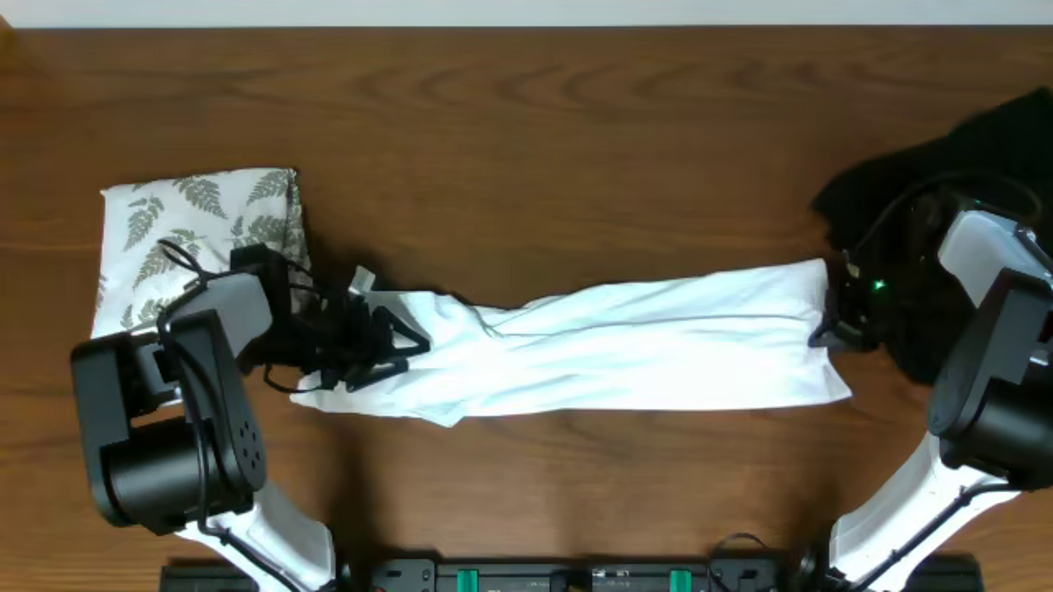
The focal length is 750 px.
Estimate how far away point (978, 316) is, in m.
0.529
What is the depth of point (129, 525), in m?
0.486
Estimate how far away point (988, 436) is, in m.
0.507
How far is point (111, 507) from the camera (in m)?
0.472
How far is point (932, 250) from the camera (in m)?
0.707
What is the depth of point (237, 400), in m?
0.509
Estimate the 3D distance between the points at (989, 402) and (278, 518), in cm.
52.8
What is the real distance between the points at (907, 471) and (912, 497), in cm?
2.8
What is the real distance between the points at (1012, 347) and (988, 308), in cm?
3.2
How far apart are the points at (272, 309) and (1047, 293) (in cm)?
62.5
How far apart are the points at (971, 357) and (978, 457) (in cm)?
8.3
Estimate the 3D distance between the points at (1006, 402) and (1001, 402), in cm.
0.3
